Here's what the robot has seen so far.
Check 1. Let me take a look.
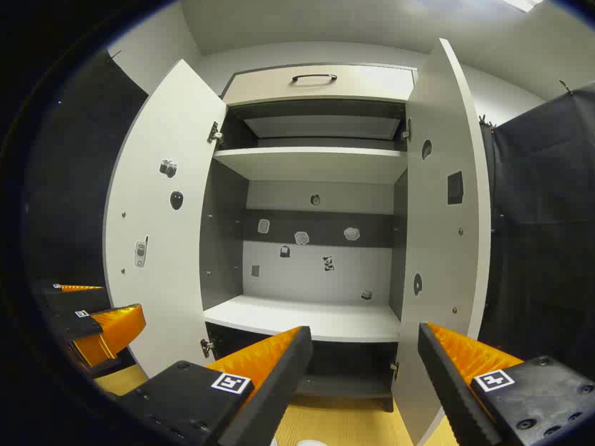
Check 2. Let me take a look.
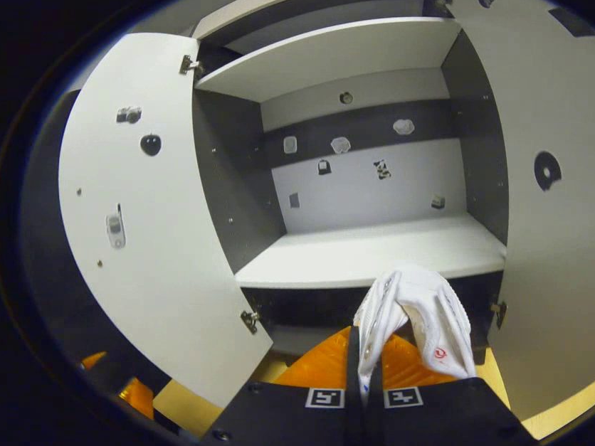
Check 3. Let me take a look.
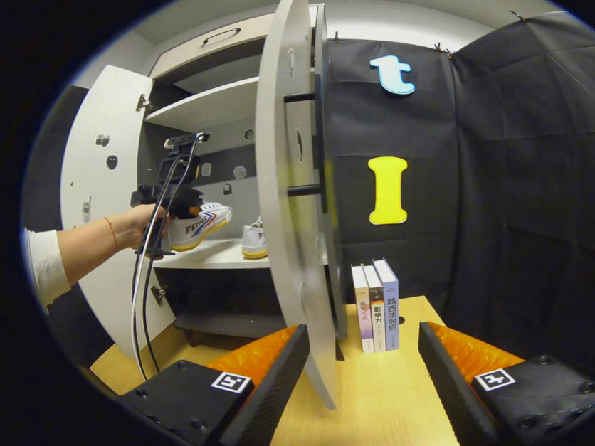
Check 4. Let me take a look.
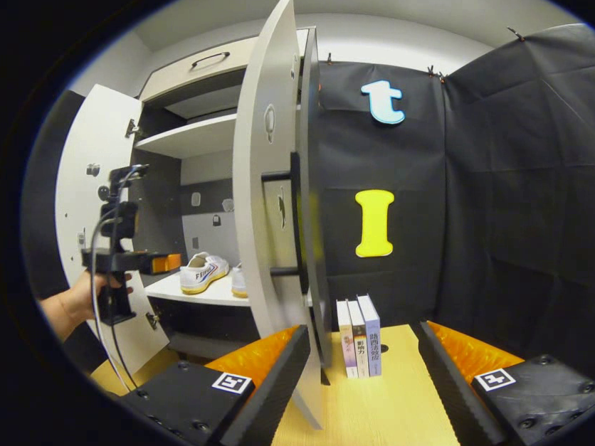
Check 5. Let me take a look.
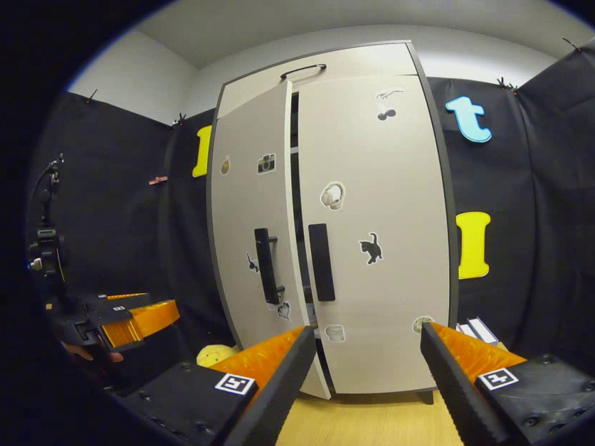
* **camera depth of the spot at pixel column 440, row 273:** 34 centimetres.
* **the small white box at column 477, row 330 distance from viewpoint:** 41 centimetres.
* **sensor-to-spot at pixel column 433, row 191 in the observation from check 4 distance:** 89 centimetres.
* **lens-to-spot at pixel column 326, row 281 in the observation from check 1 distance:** 71 centimetres.
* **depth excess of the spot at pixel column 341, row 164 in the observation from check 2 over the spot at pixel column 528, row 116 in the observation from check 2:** 41 centimetres.
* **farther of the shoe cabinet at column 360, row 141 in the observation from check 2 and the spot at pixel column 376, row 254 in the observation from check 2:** The shoe cabinet at column 360, row 141 in the observation from check 2.
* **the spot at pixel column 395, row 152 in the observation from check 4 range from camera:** 89 centimetres.
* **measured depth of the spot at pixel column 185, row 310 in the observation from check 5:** 115 centimetres.
